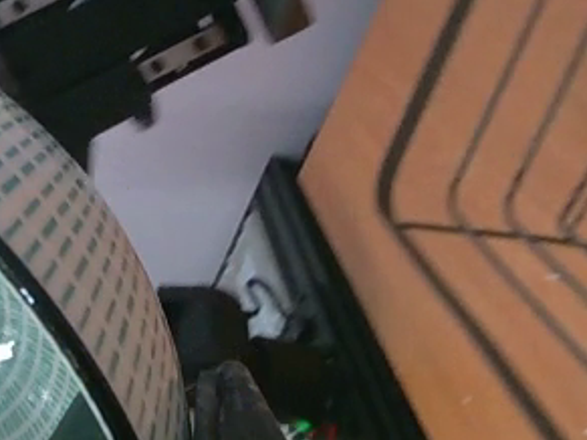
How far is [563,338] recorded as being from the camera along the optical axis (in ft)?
1.434

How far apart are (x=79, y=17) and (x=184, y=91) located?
526mm

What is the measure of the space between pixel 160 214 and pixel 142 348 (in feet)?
2.693

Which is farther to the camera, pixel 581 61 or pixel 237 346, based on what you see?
pixel 237 346

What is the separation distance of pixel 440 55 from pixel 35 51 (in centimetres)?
37.2

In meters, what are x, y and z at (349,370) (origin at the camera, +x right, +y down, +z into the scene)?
(0.038, 0.107, 0.601)

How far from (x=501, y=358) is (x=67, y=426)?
0.429 metres

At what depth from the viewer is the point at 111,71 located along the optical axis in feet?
0.968

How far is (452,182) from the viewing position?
555mm

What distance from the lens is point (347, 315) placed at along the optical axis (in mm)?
630

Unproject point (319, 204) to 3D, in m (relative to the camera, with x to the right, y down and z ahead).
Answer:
(0.022, -0.015, 0.744)

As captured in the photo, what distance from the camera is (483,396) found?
1.584 feet

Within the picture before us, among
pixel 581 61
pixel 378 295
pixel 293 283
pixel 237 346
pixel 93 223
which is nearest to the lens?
pixel 93 223

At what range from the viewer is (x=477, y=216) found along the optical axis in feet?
1.713

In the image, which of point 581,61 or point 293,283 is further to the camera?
point 293,283

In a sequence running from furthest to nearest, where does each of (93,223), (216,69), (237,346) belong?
(216,69) → (237,346) → (93,223)

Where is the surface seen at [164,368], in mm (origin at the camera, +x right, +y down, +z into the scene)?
(-14, 16, 88)

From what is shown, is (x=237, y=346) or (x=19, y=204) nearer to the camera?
(x=19, y=204)

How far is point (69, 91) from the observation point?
293 mm

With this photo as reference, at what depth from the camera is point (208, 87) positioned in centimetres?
81.7

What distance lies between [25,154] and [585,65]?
43.3cm

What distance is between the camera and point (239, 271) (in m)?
0.876

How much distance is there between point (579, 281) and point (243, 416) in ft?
1.265
